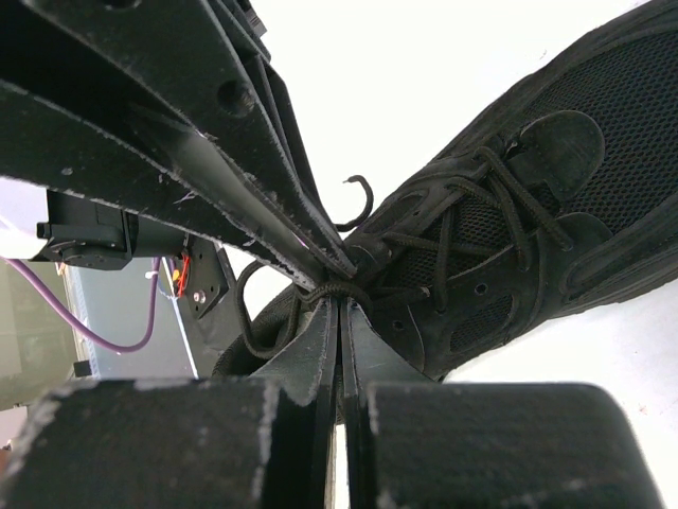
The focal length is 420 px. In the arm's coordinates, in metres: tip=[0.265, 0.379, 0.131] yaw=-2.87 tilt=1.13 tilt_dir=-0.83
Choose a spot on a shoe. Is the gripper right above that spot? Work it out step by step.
Shoe: at (542, 216)
Where the gripper would land: (483, 295)
Error right in the picture ≈ 0.061 m
Error up in the picture ≈ 0.028 m
Picture right, in the arm's axes = (cos(yaw), sin(yaw)) = (cos(-2.87), sin(-2.87)) = (-0.963, -0.268)
Picture up, in the arm's axes = (-sin(yaw), cos(yaw)) = (0.268, -0.963)
Move = error right × picture right + error up × picture up = 0.061 × (-0.963, -0.268) + 0.028 × (0.268, -0.963) = (-0.051, -0.043) m
Target = tip + move = (0.265, 0.379) + (-0.051, -0.043) = (0.214, 0.336) m
Distance to move = √((-0.051)² + (-0.043)²) = 0.067 m
Lined up (within 0.02 m)? 0.067 ≥ 0.02, so no
